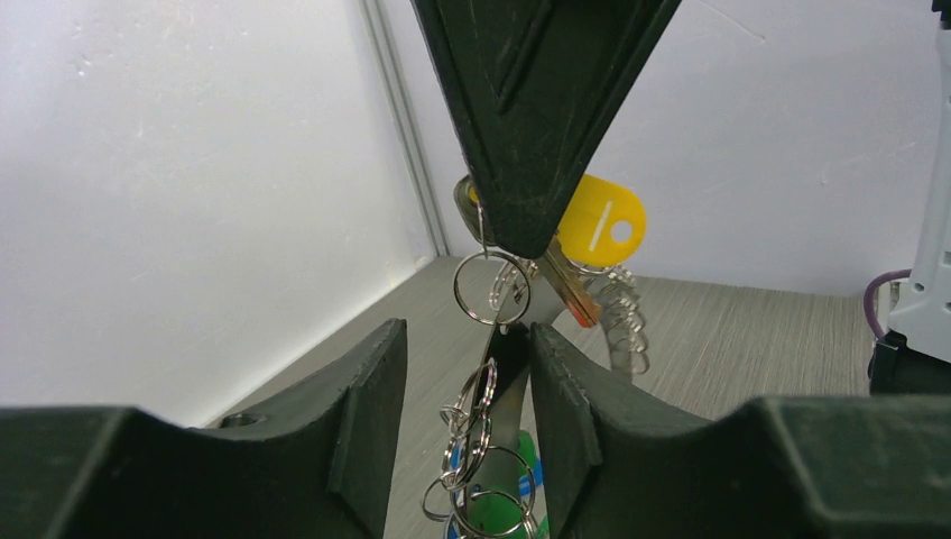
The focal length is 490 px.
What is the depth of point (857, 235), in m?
0.573
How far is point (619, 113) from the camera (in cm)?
66.9
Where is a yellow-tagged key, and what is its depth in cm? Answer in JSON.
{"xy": [606, 204], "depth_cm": 12.2}
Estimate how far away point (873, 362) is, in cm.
33.6
